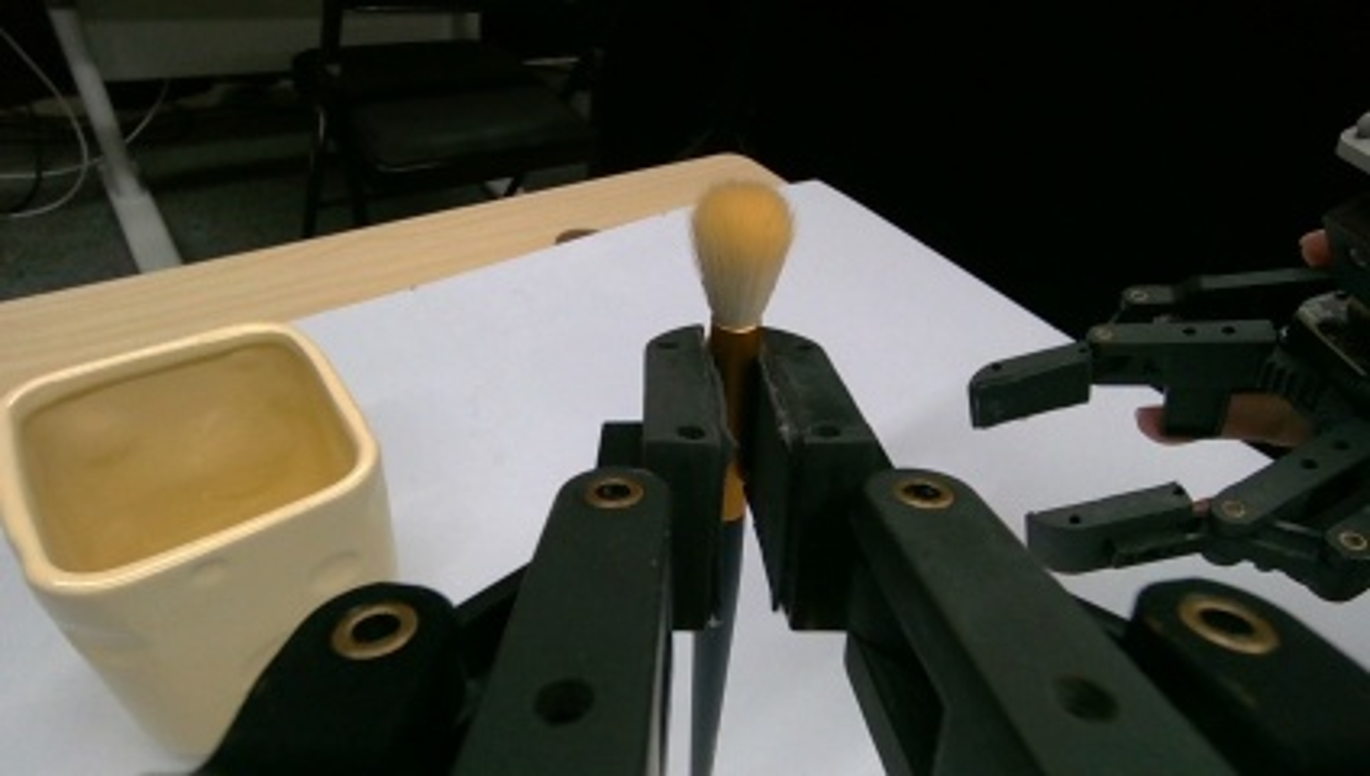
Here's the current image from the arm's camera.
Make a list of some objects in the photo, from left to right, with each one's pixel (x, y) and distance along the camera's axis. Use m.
- cream ceramic cup: [176, 512], 0.248 m
- black chair: [460, 111], 1.088 m

